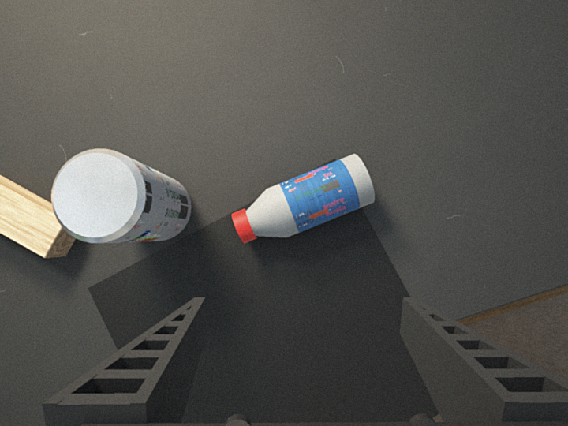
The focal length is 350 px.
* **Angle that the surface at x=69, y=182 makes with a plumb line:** 90°
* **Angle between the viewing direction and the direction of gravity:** 4°
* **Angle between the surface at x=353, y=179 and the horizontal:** 2°
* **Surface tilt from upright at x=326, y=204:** 63°
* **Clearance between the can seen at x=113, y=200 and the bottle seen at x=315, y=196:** 5 centimetres
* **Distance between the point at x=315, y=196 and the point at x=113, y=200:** 16 centimetres
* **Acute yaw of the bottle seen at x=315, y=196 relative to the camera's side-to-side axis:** 22°
